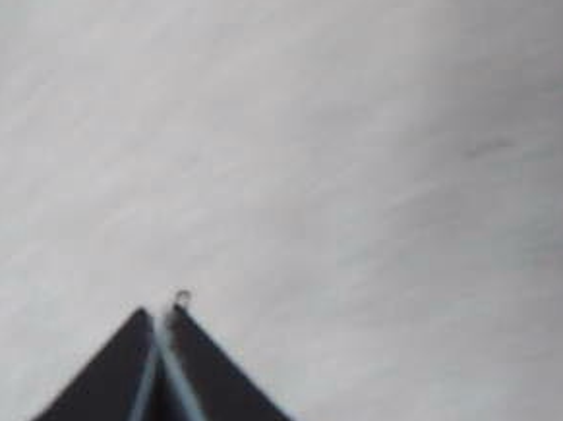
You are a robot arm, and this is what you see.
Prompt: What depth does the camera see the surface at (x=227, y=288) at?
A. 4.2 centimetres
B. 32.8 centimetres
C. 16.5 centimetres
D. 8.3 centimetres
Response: B

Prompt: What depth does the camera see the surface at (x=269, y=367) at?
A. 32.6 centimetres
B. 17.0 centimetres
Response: A

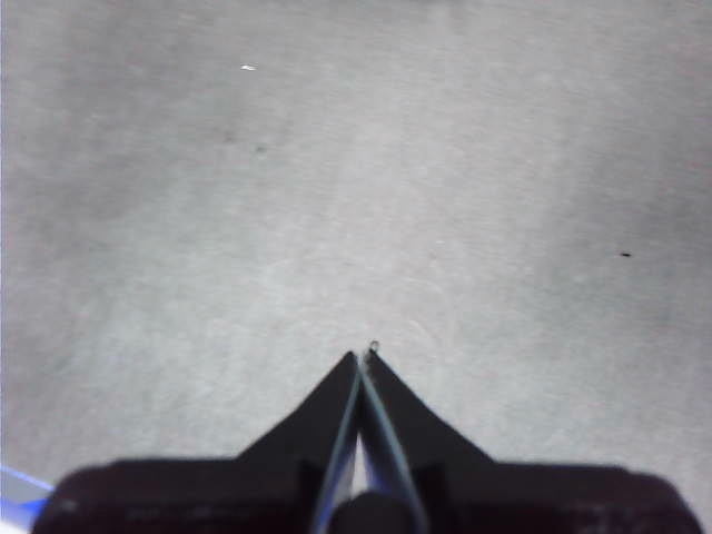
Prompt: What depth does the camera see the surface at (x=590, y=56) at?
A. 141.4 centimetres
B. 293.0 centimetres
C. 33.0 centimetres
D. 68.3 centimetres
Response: C

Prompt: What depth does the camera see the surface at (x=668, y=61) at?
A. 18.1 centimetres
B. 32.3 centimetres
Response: B

